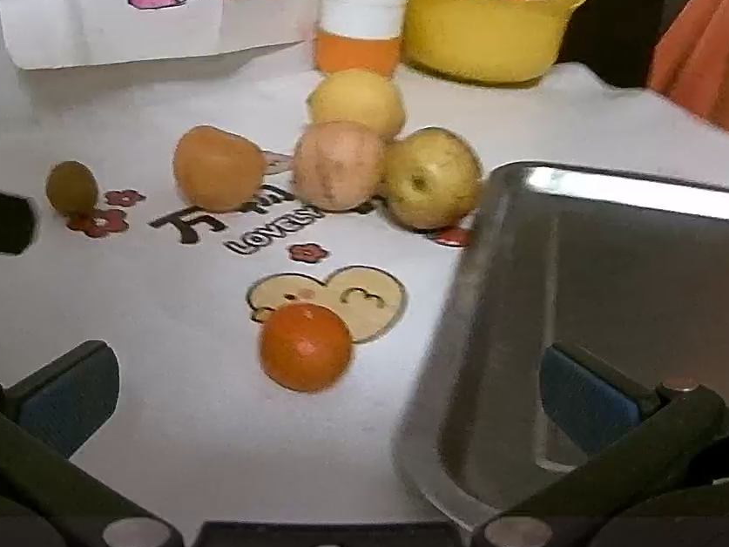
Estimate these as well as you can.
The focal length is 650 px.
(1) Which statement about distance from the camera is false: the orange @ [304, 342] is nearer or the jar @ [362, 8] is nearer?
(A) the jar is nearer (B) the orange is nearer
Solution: A
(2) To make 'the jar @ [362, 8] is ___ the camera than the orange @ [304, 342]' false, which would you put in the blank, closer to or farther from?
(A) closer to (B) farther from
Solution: A
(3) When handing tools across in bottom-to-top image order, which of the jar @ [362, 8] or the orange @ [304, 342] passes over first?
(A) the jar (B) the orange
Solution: B
